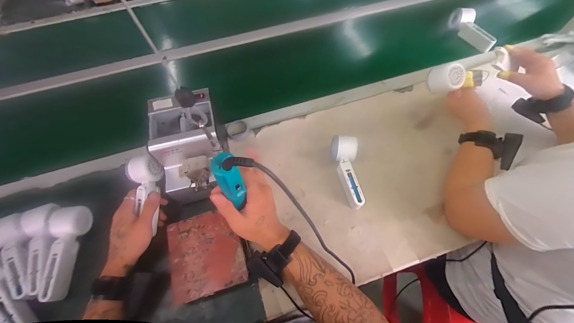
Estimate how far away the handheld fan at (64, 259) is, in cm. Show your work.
Edge pixels: (72, 206), (59, 300)
True size ≈ 17.4 cm
Apparent size = √((72 − 59)² + (300 − 206)²) = 95 px
Focal length ≈ 250 px
Distance from the camera = focal length × true size ÷ apparent size = 250 × 17.4 ÷ 95 = 45.8 cm
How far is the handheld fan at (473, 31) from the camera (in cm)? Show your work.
Edge pixels: (453, 11), (493, 45)
True size ≈ 15.7 cm
Apparent size = √((493 − 453)² + (45 − 11)²) = 52 px
Distance from the camera = focal length × true size ÷ apparent size = 250 × 15.7 ÷ 52 = 75.5 cm
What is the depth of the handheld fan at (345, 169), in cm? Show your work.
Edge pixels: (343, 135), (352, 208)
True size ≈ 15.6 cm
Apparent size = √((352 − 343)² + (208 − 135)²) = 74 px
Distance from the camera = focal length × true size ÷ apparent size = 250 × 15.6 ÷ 74 = 52.7 cm
